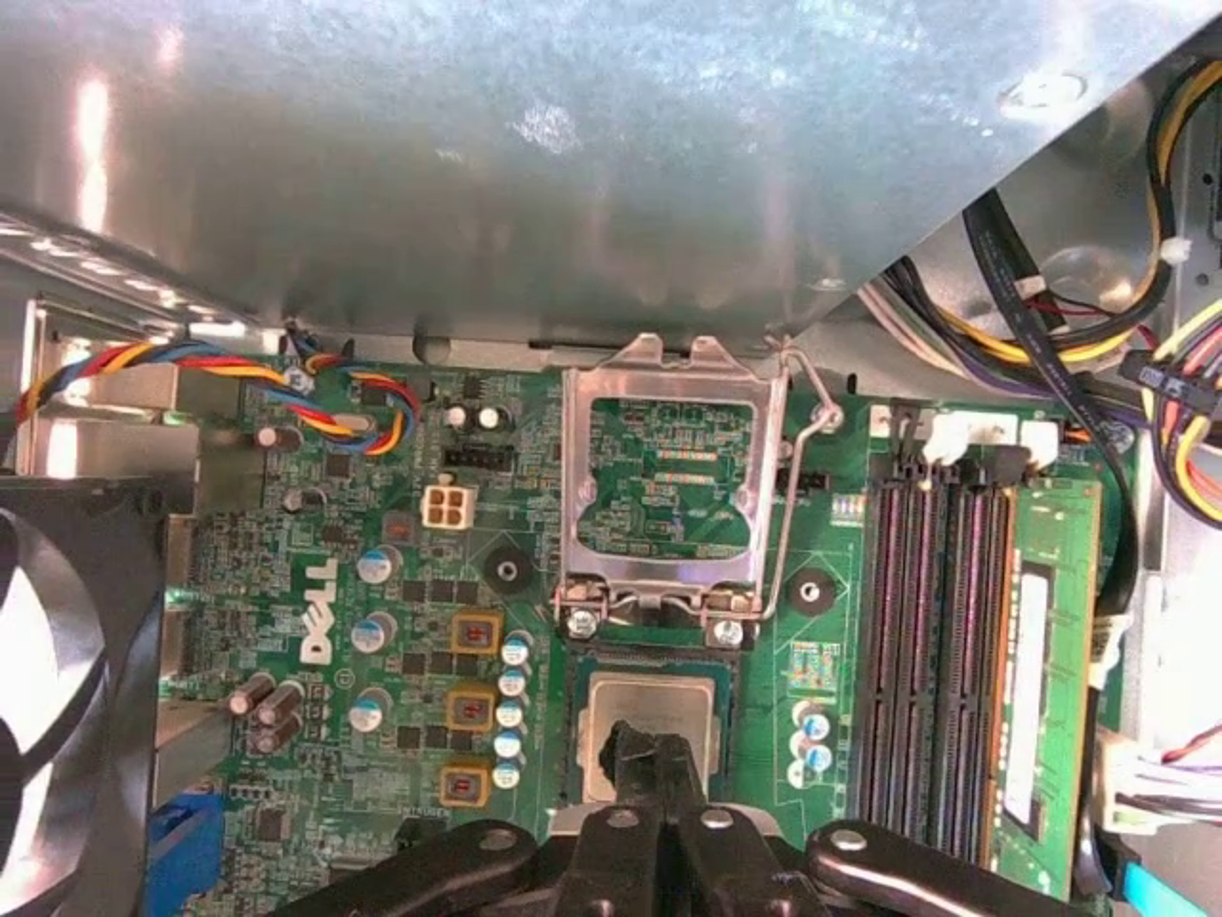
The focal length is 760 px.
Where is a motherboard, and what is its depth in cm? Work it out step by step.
Location: (371, 610)
Edges: (185, 642), (1089, 623)
Size in pixels = sqrt((1089 - 185)^2 + (642 - 623)^2) = 904 px
Real size: about 20.8 cm
Distance from the camera = focal length * real size / size in pixels = 760 * 20.8 / 904 = 17.5 cm
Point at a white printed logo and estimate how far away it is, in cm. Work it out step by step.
Location: (316, 648)
Edges: (315, 664), (321, 565)
Size in pixels = sqrt((321 - 315)^2 + (664 - 565)^2) = 99 px
Real size: about 2.5 cm
Distance from the camera = focal length * real size / size in pixels = 760 * 2.5 / 99 = 19.2 cm
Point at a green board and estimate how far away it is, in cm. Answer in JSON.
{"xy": [316, 807], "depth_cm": 18.9}
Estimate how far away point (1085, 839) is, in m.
0.153
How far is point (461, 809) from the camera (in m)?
0.184
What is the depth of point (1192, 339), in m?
0.154
